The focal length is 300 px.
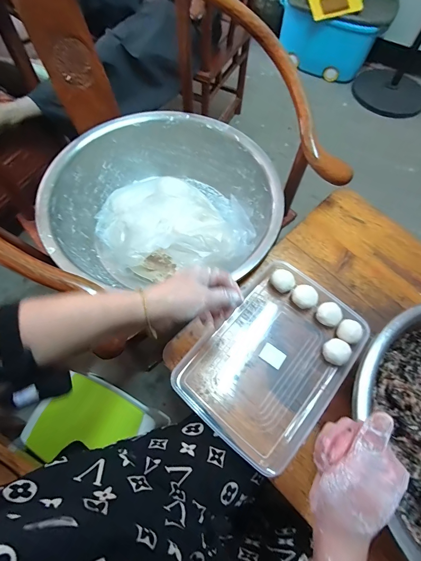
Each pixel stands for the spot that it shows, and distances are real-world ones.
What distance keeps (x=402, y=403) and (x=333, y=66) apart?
185.3 cm

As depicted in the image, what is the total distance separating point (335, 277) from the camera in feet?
1.963

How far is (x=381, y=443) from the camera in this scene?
0.249 metres

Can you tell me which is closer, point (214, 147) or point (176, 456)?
point (176, 456)

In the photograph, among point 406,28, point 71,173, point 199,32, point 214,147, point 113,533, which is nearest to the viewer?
point 113,533

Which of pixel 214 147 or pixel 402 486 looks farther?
pixel 214 147

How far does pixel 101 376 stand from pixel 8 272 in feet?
1.938

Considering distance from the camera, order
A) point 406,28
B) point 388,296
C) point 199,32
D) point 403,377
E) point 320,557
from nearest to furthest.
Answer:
point 320,557, point 403,377, point 388,296, point 199,32, point 406,28

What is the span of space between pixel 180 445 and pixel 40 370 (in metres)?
0.266

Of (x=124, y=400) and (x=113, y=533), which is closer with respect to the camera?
(x=113, y=533)

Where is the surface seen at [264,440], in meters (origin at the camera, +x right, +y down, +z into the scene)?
(0.085, 0.251, 0.471)

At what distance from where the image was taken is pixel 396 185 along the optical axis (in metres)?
1.535

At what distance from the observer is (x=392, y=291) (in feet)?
1.959

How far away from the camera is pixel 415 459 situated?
0.408 m

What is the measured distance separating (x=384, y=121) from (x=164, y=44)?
1169mm

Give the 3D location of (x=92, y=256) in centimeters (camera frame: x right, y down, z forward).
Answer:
(-27.3, -5.6, 69.3)

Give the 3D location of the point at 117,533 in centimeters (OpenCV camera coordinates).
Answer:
(-7.3, 19.8, 23.4)

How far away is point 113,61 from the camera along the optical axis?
915 millimetres

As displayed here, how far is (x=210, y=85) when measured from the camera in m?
1.121

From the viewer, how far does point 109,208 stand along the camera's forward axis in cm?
70.4

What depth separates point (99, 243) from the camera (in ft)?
2.417

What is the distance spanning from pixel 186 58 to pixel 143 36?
0.339 m

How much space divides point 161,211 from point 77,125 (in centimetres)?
30.2
